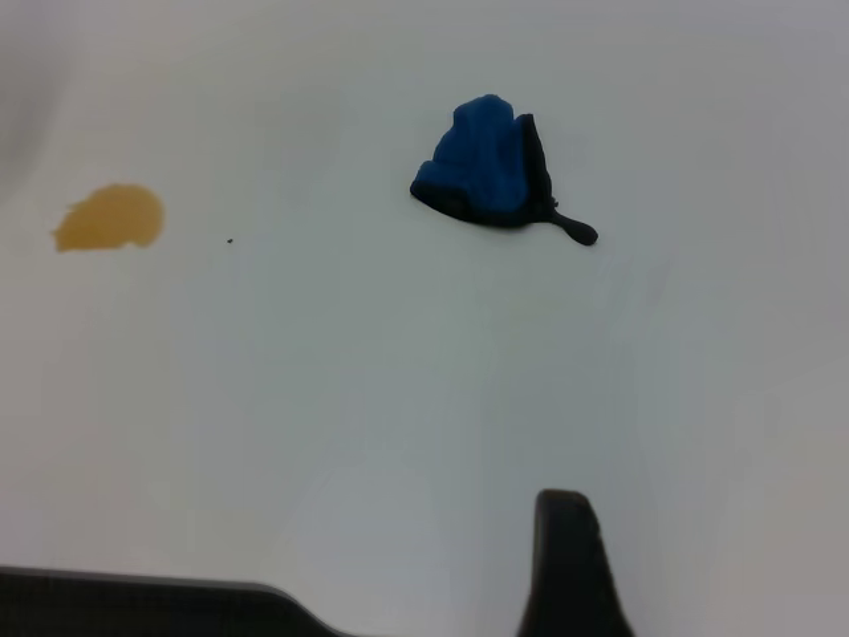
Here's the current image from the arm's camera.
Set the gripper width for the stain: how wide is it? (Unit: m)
0.077 meters

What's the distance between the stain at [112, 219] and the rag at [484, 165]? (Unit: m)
0.282 meters

